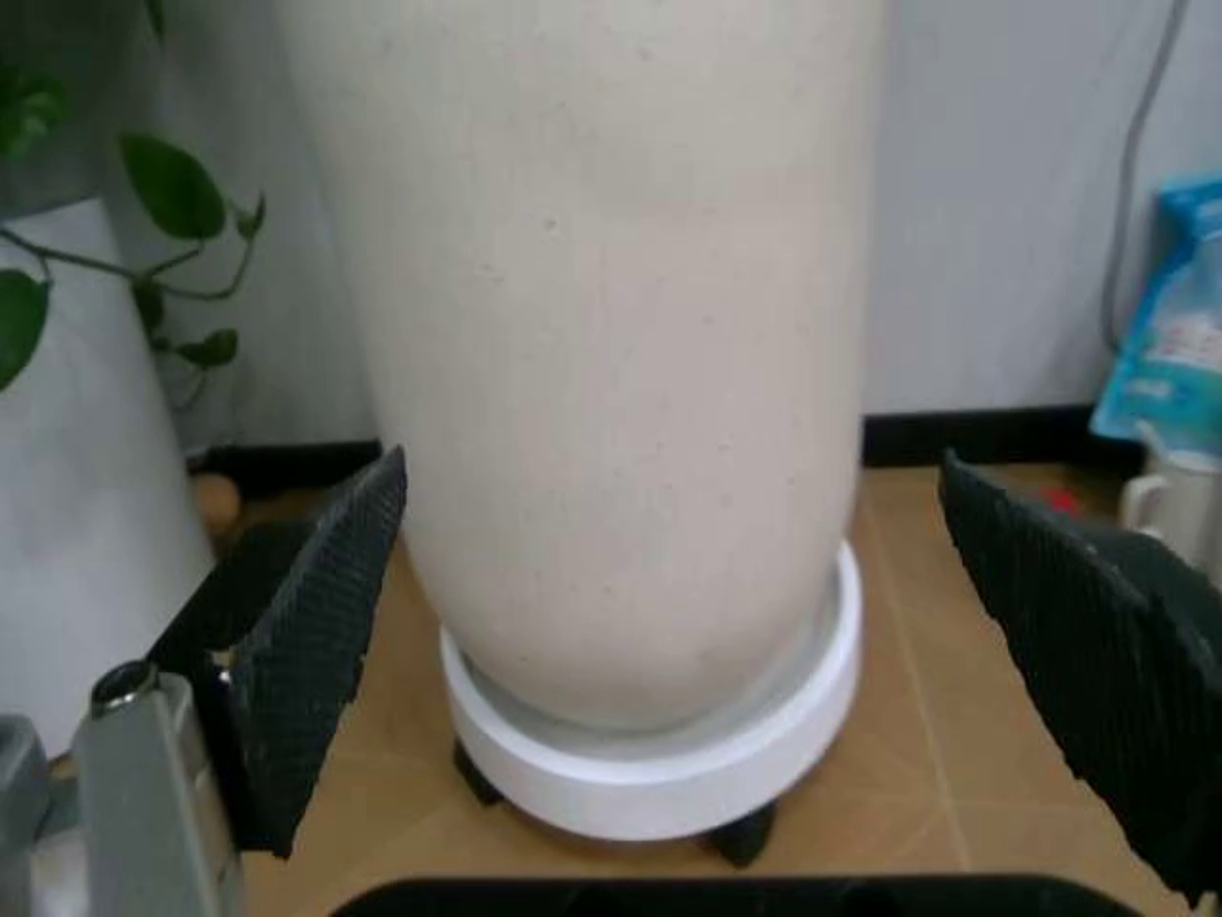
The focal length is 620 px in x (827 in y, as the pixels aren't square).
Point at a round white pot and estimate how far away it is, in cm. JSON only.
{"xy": [600, 205], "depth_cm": 30.2}
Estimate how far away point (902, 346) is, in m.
0.840
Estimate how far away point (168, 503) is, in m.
0.765
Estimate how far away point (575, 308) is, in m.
0.319
